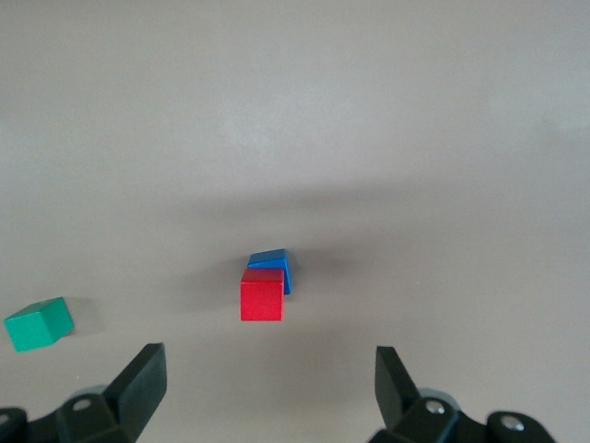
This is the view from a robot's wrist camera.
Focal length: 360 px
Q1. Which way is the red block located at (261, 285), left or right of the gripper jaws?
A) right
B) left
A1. B)

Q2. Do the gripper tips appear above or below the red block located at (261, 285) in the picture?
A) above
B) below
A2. B)

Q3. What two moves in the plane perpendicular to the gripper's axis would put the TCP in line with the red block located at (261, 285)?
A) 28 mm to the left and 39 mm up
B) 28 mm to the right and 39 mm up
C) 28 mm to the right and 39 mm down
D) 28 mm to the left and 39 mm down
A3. D)

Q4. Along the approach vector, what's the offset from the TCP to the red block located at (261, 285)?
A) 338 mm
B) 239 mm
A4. B)

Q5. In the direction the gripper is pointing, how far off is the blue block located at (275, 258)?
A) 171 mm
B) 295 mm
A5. B)

